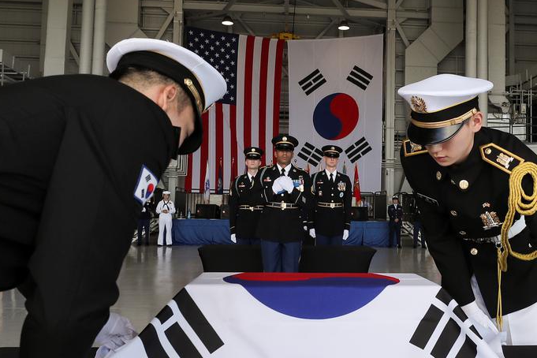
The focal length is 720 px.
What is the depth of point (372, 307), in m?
2.059
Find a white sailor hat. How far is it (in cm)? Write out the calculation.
Location: (177, 71)
Opposite edges: (124, 39), (211, 104)
Apparent size = sqrt((211 - 124)^2 + (104 - 39)^2) = 109 px
Physical size ≈ 22.9 cm
Distance = focal length * physical size / apparent size = 720 * 22.9 / 109 = 151.3 cm
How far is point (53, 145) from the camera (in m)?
1.361
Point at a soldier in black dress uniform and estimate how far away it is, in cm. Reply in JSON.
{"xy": [495, 224], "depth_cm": 226.4}
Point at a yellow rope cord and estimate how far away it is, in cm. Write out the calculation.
Location: (523, 209)
Opposite edges: (499, 329), (532, 163)
Apparent size = sqrt((532 - 499)^2 + (329 - 163)^2) = 169 px
Physical size ≈ 49.6 cm
Distance = focal length * physical size / apparent size = 720 * 49.6 / 169 = 211.3 cm
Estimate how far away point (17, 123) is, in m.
1.338
